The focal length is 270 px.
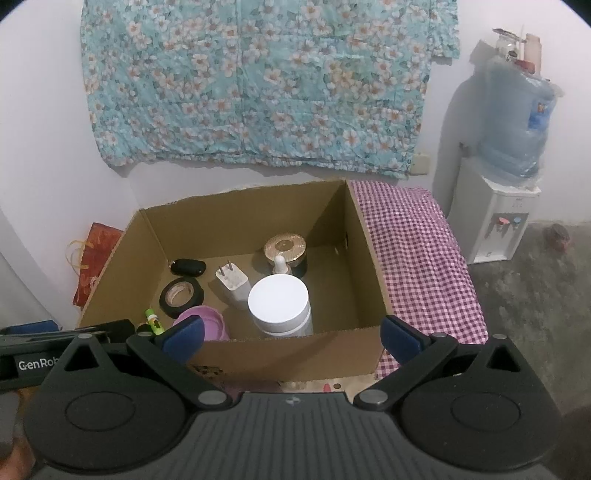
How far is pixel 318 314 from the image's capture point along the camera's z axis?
33.3 centimetres

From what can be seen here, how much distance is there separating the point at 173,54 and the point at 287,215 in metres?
0.765

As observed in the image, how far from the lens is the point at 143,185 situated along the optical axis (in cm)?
105.8

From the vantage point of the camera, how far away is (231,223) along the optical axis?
0.387 metres

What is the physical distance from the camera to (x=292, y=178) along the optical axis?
3.358ft

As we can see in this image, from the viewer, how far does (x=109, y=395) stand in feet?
0.155

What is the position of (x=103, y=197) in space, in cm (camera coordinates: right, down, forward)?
(-75.5, -21.7, 89.9)

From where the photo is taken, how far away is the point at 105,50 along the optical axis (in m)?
0.617

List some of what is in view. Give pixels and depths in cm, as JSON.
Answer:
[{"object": "purple-and-white checked tablecloth", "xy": [417, 251], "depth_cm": 38.8}]

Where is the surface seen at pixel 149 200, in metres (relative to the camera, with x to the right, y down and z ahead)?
(-0.647, -0.232, 1.108)

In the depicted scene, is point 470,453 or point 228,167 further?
point 228,167

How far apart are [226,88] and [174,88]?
18.9 cm

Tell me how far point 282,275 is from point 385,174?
84.1 centimetres

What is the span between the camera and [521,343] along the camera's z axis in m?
0.666

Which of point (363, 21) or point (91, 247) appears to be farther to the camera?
point (91, 247)

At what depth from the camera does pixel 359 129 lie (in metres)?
0.849

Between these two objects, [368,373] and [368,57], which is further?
[368,57]

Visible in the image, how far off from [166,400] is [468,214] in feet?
3.603
